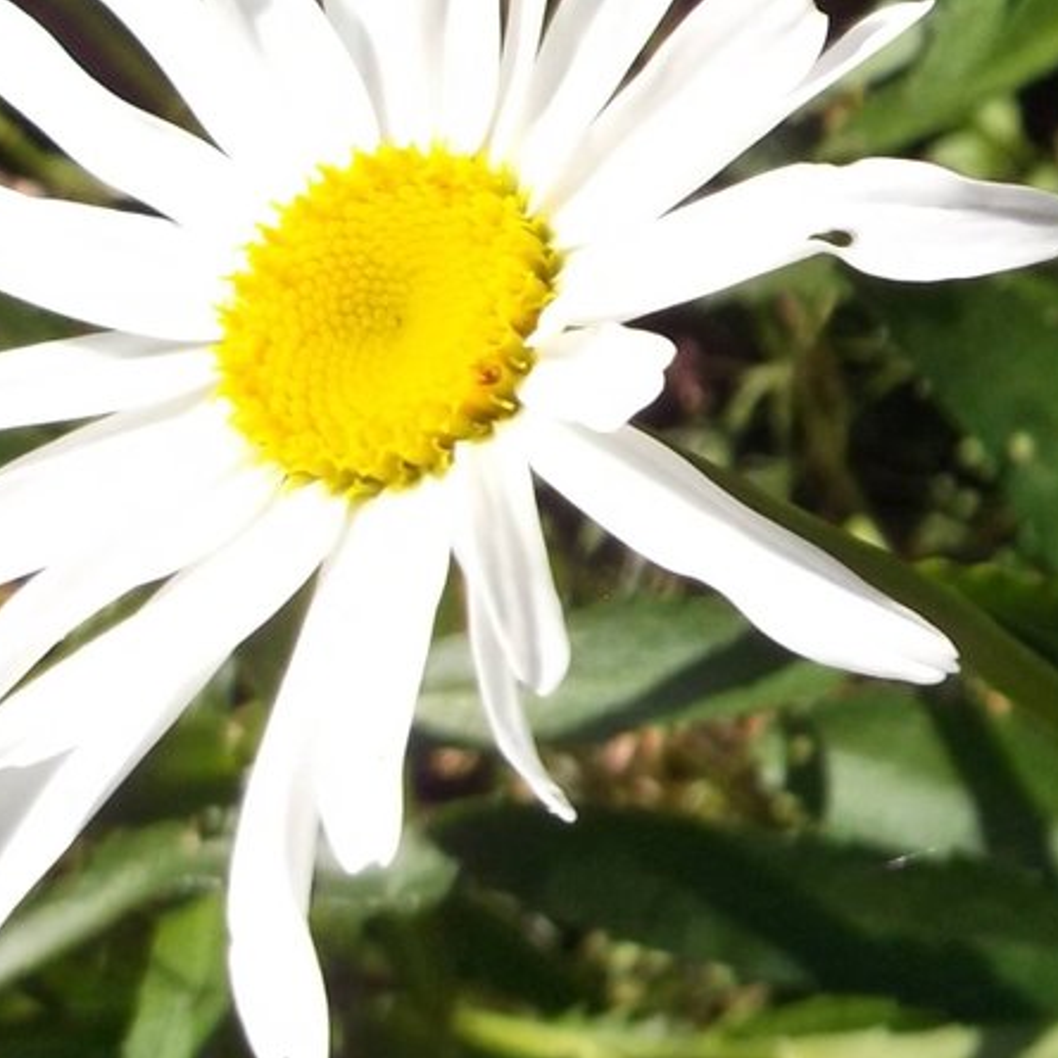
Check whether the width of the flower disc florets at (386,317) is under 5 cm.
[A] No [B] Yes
B
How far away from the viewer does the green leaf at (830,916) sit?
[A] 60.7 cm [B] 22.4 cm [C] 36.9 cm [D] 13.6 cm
B
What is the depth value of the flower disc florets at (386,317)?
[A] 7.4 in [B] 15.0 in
A
